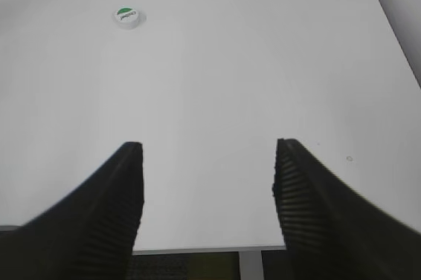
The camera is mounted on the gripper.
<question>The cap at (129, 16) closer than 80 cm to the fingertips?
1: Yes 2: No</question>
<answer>1</answer>
